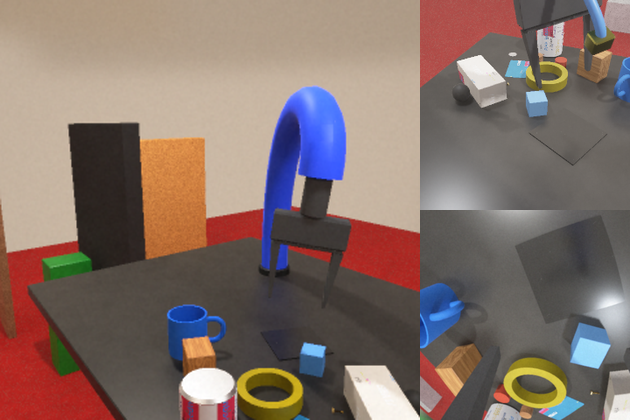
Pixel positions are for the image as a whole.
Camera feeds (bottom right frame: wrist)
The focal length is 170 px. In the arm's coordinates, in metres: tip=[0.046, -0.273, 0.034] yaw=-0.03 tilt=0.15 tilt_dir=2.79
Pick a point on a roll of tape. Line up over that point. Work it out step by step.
Roll of tape: at (539, 370)
Where the gripper would land: (569, 303)
Gap right in the picture ≈ -0.033 m
Gap up in the picture ≈ -0.097 m
Picture right, in the arm's axes = (cos(yaw), sin(yaw)) = (cos(-0.03), sin(-0.03)) = (1.000, -0.030)
Picture up, in the arm's axes = (-sin(yaw), cos(yaw)) = (0.030, 1.000)
Move = gap right × picture right + gap up × picture up = -0.033 × (1.000, -0.030) + (-0.097) × (0.030, 1.000) = (-0.036, -0.096) m
Goal = tip + move = (0.046, -0.273) + (-0.036, -0.096) = (0.010, -0.369) m
Distance to move = √((-0.036)² + (-0.096)²) = 0.103 m
Already lined up (within 0.02 m)? 0.103 ≥ 0.02, so no
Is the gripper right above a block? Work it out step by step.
Block: at (589, 346)
Where the gripper would land: (569, 303)
Gap right in the picture ≈ 0.028 m
Gap up in the picture ≈ -0.037 m
Picture right, in the arm's axes = (cos(yaw), sin(yaw)) = (cos(-0.03), sin(-0.03)) = (1.000, -0.030)
Picture up, in the arm's axes = (-sin(yaw), cos(yaw)) = (0.030, 1.000)
Move = gap right × picture right + gap up × picture up = 0.028 × (1.000, -0.030) + (-0.037) × (0.030, 1.000) = (0.027, -0.038) m
Goal = tip + move = (0.046, -0.273) + (0.027, -0.038) = (0.073, -0.311) m
Distance to move = √(0.027² + (-0.038)²) = 0.047 m
Lined up (within 0.02 m)? 0.047 ≥ 0.02, so no
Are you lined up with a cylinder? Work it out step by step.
Cylinder: at (502, 394)
Where the gripper would land: (569, 303)
Gap right in the picture ≈ -0.102 m
Gap up in the picture ≈ -0.178 m
Picture right, in the arm's axes = (cos(yaw), sin(yaw)) = (cos(-0.03), sin(-0.03)) = (1.000, -0.030)
Picture up, in the arm's axes = (-sin(yaw), cos(yaw)) = (0.030, 1.000)
Move = gap right × picture right + gap up × picture up = -0.102 × (1.000, -0.030) + (-0.178) × (0.030, 1.000) = (-0.107, -0.175) m
Goal = tip + move = (0.046, -0.273) + (-0.107, -0.175) = (-0.061, -0.448) m
Distance to move = √((-0.107)² + (-0.175)²) = 0.205 m
Lined up (within 0.02 m)? 0.205 ≥ 0.02, so no
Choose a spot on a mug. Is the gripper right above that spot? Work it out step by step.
Mug: at (426, 308)
Where the gripper would land: (569, 303)
Gap right in the picture ≈ -0.172 m
Gap up in the picture ≈ 0.002 m
Picture right, in the arm's axes = (cos(yaw), sin(yaw)) = (cos(-0.03), sin(-0.03)) = (1.000, -0.030)
Picture up, in the arm's axes = (-sin(yaw), cos(yaw)) = (0.030, 1.000)
Move = gap right × picture right + gap up × picture up = -0.172 × (1.000, -0.030) + 0.002 × (0.030, 1.000) = (-0.172, 0.007) m
Goal = tip + move = (0.046, -0.273) + (-0.172, 0.007) = (-0.126, -0.266) m
Distance to move = √((-0.172)² + 0.007²) = 0.172 m
Lined up (within 0.02 m)? 0.172 ≥ 0.02, so no
